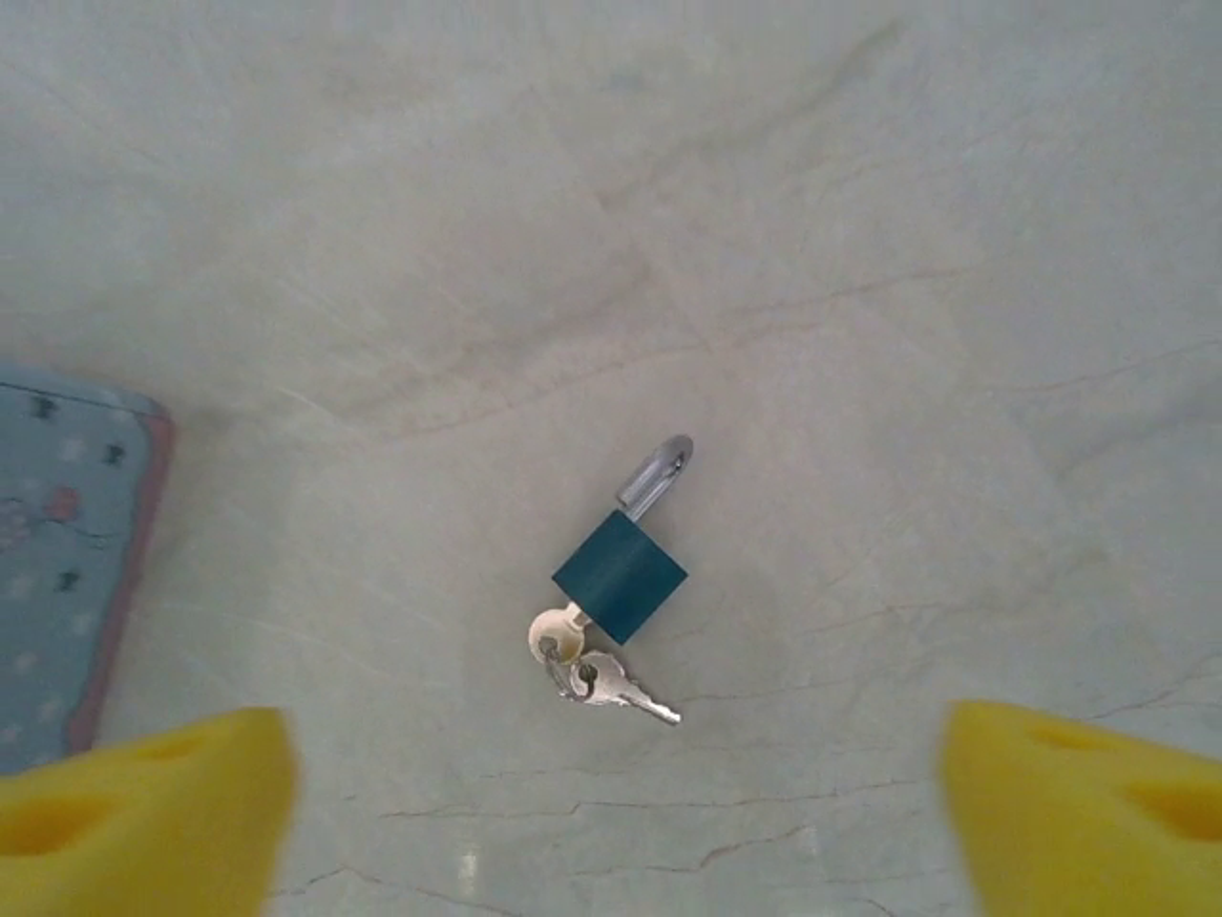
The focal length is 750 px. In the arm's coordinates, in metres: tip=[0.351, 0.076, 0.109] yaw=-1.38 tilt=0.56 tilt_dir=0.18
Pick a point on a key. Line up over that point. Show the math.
Key: at (596, 677)
Where the gripper would land: (611, 643)
Offset right in the image ≈ -0.004 m
Offset up in the image ≈ -0.010 m
Image right, in the arm's axes = (cos(yaw), sin(yaw)) = (cos(-1.38), sin(-1.38)) = (0.190, -0.982)
Image up, in the arm's axes = (-sin(yaw), cos(yaw)) = (0.982, 0.190)
Move = offset right × image right + offset up × image up = -0.004 × (0.190, -0.982) + (-0.010) × (0.982, 0.190) = (-0.011, 0.002) m
Goal = tip + move = (0.351, 0.076) + (-0.011, 0.002) = (0.340, 0.078) m
Length of the move = √((-0.011)² + 0.002²) = 0.011 m
Already lined up (within 0.02 m)? 0.011 < 0.02, so yes
